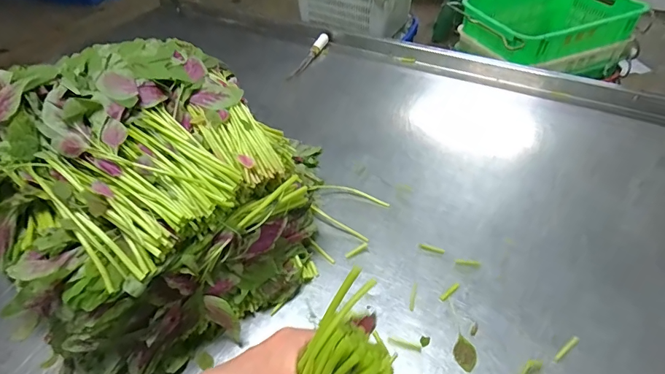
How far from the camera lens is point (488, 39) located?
152.4 centimetres

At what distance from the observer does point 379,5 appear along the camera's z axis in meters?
1.914

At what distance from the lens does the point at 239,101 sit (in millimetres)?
605

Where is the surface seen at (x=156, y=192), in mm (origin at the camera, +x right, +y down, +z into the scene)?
(-203, 6, 473)

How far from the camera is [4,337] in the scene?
0.553m

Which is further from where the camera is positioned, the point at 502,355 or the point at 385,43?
the point at 385,43

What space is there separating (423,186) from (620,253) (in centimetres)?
30.8

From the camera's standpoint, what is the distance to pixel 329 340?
0.836 feet

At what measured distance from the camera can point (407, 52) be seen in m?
1.050

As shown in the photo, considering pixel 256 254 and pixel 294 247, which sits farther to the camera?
pixel 294 247

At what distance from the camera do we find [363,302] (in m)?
0.582

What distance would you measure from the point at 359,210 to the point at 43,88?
18.88 inches

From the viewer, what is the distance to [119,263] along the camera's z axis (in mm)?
442

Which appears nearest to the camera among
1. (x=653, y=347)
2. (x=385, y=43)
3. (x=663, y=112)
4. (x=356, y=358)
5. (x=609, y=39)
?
(x=356, y=358)

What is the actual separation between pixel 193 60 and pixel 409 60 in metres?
0.605

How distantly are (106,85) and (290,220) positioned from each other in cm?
30.4

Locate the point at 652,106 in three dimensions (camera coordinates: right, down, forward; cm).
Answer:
(64.6, -16.2, 82.9)

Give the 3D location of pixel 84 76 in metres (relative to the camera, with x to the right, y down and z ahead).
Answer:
(-0.328, -0.146, 0.545)

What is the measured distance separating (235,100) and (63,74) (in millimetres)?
225

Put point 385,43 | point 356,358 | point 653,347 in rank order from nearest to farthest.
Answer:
1. point 356,358
2. point 653,347
3. point 385,43

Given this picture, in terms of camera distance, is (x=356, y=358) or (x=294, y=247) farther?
(x=294, y=247)

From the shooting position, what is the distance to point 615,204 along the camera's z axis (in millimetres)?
666

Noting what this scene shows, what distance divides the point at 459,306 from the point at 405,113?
44.6cm
